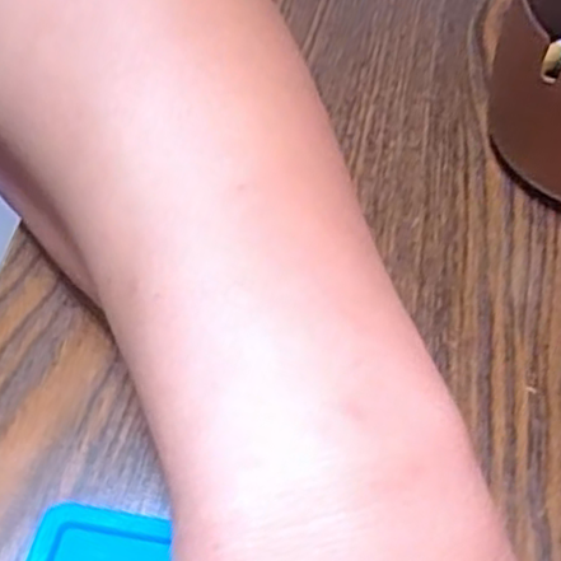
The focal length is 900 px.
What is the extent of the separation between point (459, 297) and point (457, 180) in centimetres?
4.7

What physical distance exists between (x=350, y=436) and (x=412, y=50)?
0.220 metres

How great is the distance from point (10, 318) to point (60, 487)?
0.199 feet

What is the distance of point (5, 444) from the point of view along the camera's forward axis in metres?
0.240

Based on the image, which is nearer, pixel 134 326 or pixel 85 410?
pixel 134 326

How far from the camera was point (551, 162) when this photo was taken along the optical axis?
1.015 ft

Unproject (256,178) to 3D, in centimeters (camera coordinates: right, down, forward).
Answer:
(-0.5, -2.1, 19.5)

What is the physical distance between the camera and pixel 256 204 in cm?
19.0

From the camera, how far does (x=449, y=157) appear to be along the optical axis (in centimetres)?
30.5

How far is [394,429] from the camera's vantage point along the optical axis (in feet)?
0.533

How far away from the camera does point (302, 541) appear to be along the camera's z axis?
0.490ft

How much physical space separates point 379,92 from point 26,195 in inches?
5.37

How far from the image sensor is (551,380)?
249 mm

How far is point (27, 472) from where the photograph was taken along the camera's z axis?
0.233 m

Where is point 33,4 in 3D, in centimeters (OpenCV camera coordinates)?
(-6.1, -6.7, 23.0)

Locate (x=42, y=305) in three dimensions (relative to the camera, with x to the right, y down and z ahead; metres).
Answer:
(-0.071, 0.008, 0.270)

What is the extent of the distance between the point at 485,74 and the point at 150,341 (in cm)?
19.9

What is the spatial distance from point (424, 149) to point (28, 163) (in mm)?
134

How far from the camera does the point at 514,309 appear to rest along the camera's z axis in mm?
265
